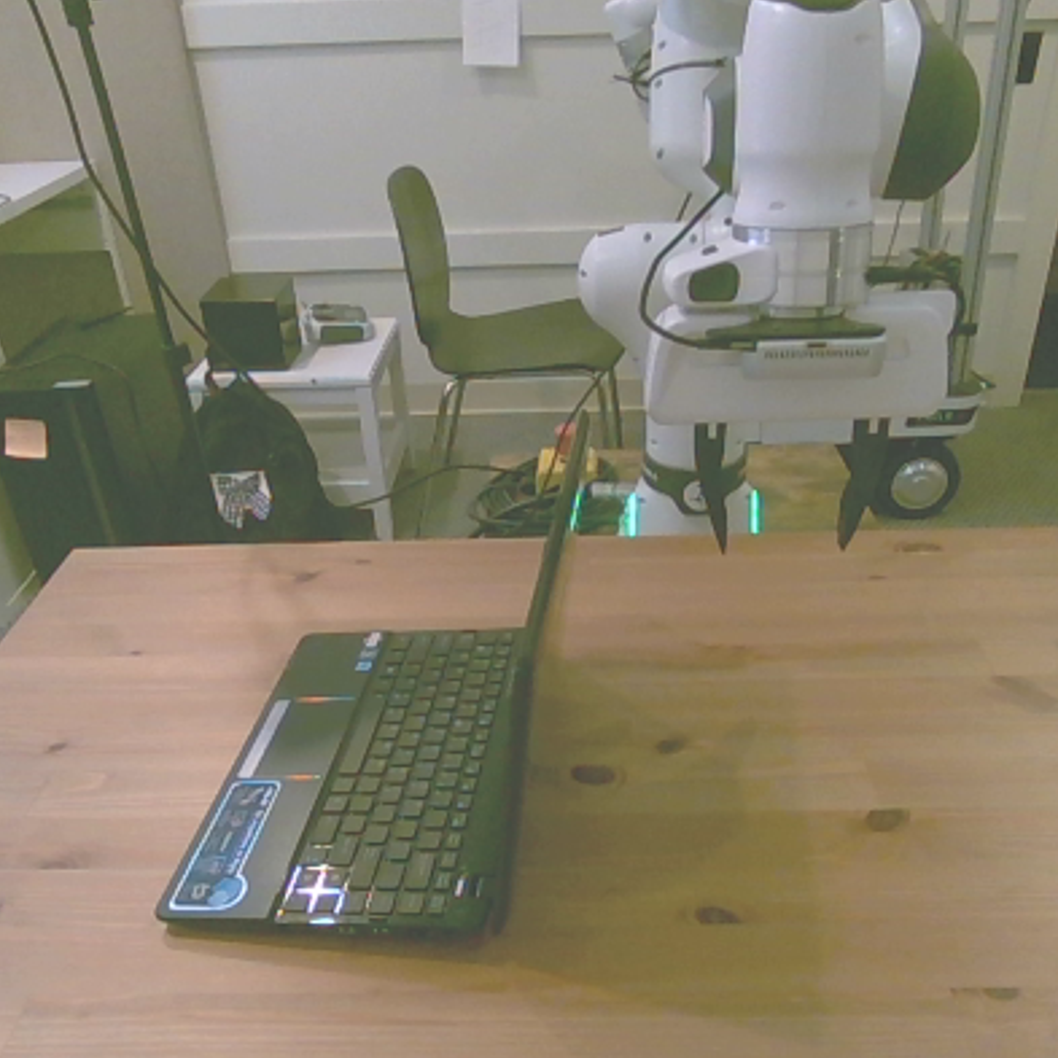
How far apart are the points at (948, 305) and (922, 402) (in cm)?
6.3
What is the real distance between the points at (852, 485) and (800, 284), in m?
0.155
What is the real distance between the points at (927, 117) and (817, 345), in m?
0.158
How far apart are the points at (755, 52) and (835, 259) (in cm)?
12.6
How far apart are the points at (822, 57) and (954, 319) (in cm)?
19.0
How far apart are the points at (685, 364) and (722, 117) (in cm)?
15.3
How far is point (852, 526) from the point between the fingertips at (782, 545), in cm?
5.1
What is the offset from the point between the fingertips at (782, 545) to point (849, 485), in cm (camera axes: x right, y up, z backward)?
3.9, 3.9, 3.3
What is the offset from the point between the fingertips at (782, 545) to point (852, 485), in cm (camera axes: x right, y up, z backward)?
4.1, 3.9, 3.3
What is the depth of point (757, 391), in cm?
69.8
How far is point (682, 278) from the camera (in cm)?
65.9
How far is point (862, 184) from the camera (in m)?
0.628
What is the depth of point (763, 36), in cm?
60.2
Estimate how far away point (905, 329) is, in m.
0.677
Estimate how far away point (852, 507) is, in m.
0.740
